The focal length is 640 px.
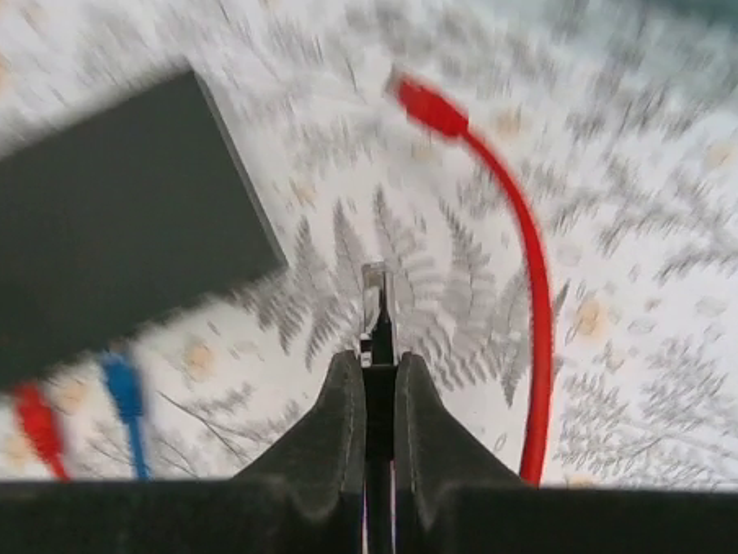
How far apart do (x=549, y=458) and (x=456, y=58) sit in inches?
7.44

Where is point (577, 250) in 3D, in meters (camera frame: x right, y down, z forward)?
(0.095, -0.012, 0.289)

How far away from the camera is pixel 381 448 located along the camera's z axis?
0.125m

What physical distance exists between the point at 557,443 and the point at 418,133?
0.155 metres

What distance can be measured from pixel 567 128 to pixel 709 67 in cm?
7.2

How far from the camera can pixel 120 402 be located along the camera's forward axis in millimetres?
283

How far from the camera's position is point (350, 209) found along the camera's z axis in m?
0.299

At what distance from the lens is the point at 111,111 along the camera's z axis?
28.6 centimetres

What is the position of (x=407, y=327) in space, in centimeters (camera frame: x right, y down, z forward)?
(1.8, 2.3, 29.2)

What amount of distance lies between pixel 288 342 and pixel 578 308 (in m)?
0.133

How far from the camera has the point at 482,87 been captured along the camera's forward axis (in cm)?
30.0

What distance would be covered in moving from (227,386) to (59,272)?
8.8 cm

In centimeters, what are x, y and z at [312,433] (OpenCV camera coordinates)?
(-0.8, 2.4, 9.6)

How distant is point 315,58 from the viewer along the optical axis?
30.8 cm

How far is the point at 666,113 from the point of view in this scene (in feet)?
0.957

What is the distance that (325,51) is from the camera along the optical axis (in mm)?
308

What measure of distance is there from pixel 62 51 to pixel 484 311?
0.239 metres

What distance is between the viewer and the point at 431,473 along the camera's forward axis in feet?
0.264
